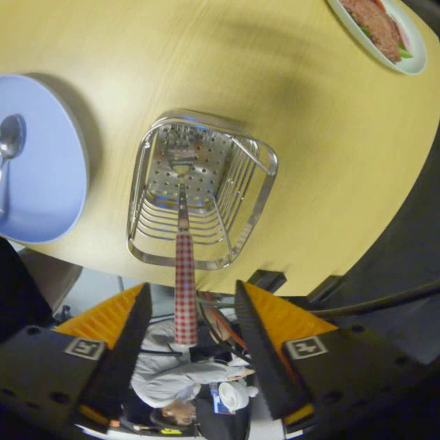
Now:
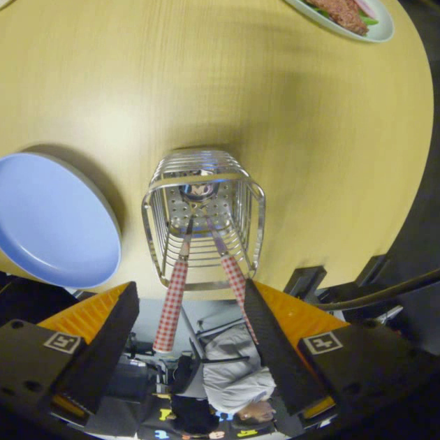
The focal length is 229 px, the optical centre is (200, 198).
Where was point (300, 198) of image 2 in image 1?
[282, 195]
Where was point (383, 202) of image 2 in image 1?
[357, 222]
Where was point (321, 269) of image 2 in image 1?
[282, 275]
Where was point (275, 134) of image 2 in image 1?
[279, 124]
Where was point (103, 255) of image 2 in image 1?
[61, 208]
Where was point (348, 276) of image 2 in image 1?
[303, 289]
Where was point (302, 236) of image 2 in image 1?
[271, 235]
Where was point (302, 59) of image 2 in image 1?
[327, 65]
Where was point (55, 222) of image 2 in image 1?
[21, 161]
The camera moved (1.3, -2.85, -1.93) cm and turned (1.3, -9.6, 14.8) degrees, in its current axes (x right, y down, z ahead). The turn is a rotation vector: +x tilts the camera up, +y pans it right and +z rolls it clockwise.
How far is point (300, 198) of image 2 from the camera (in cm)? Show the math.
Same point in image 1: (282, 195)
Lens distortion: too large to triangulate
Estimated depth ≈ 25.5 cm
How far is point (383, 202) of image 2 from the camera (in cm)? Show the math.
Same point in image 1: (357, 222)
Lens distortion: too large to triangulate
Estimated depth ≈ 26.6 cm
